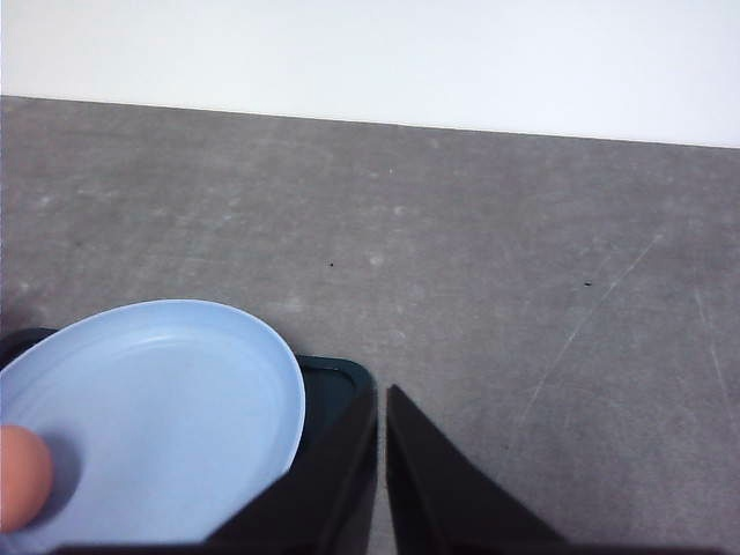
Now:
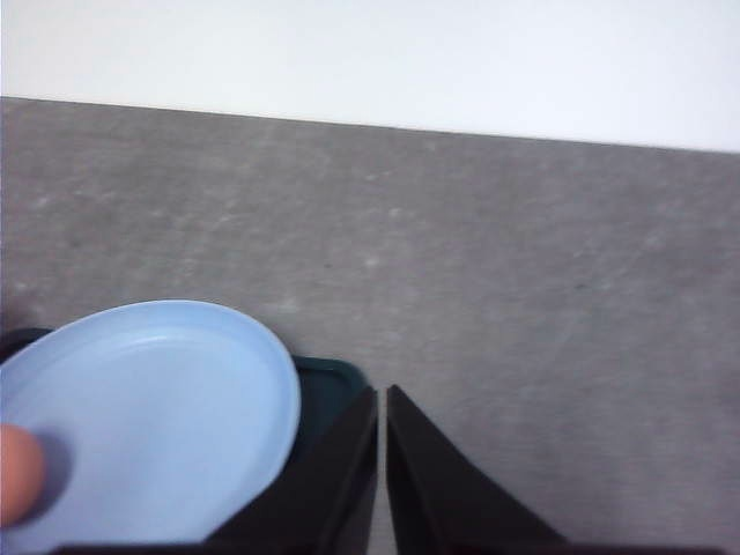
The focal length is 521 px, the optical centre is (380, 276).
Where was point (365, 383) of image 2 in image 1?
[372, 382]
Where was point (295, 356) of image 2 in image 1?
[301, 356]
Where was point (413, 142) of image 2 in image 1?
[417, 140]
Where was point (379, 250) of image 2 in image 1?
[385, 248]
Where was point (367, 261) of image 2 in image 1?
[371, 260]
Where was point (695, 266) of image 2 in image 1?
[703, 263]
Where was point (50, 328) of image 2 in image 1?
[54, 328]
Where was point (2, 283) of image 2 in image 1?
[4, 284]
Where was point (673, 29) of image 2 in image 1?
[679, 24]
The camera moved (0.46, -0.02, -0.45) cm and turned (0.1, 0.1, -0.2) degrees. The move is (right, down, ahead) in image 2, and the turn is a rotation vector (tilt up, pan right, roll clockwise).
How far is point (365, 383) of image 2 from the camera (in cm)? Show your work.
Same point in image 1: (372, 382)
Lens distortion: small
Corrected for the turn = (372, 382) rotated by (-0.1, -0.1, 0.2) degrees = (371, 383)
Parallax in x = 371 - 365 = 6 px, too small to triangulate
Depth by eye ≈ 37.1 cm
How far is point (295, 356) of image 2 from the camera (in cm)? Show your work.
Same point in image 1: (301, 356)
Lens distortion: small
Corrected for the turn = (301, 356) rotated by (-0.1, -0.1, 0.2) degrees = (300, 357)
Parallax in x = 300 - 295 = 5 px, too small to triangulate
Depth by eye ≈ 38.4 cm
